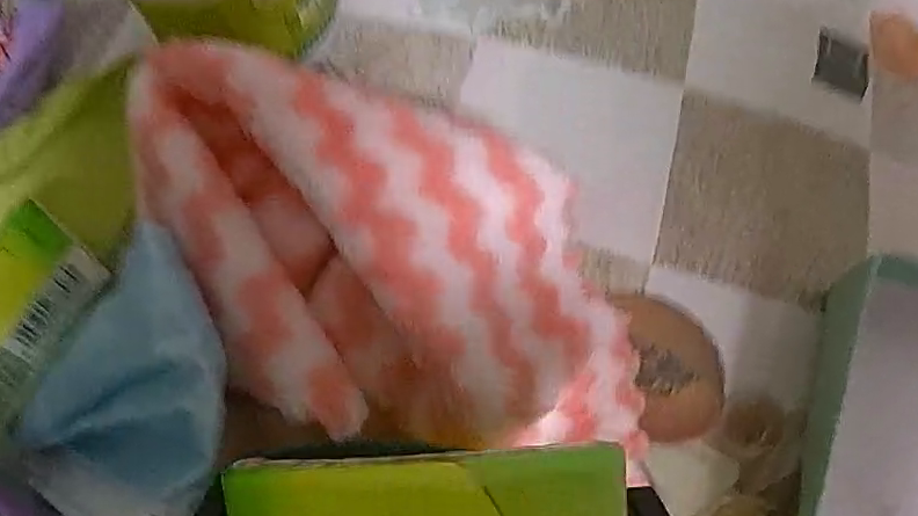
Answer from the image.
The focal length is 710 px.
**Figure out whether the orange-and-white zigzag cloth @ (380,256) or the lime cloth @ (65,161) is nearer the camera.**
The orange-and-white zigzag cloth, it seems.

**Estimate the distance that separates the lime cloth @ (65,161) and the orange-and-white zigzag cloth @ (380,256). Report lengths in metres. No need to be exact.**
My estimate is 0.14m.

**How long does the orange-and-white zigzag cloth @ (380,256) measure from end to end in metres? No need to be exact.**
Best guess, 0.13m.

